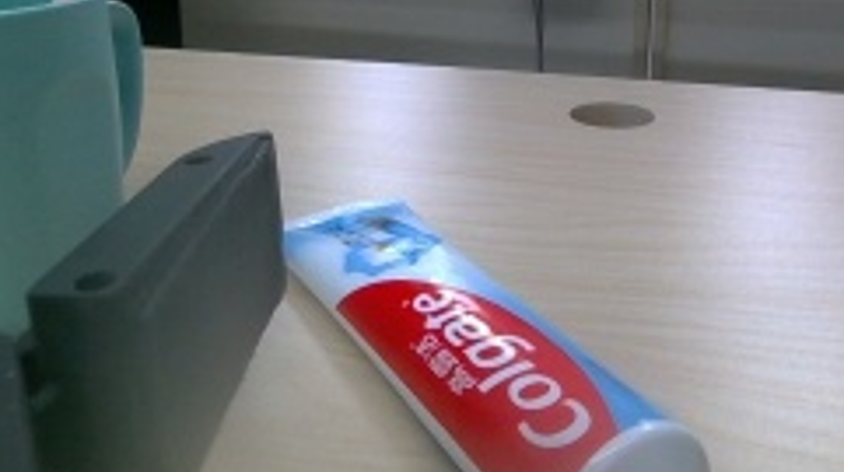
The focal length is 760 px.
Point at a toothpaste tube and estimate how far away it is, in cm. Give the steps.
Location: (485, 379)
Edge pixels: (452, 459), (554, 330)
Size in pixels = √((554 − 452)² + (459 − 330)²) = 164 px
Actual size ≈ 3.6 cm
Distance = focal length × actual size / size in pixels = 760 × 3.6 / 164 = 16.7 cm
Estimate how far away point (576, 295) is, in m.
0.255
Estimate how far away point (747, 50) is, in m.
1.409
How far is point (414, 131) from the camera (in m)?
0.416
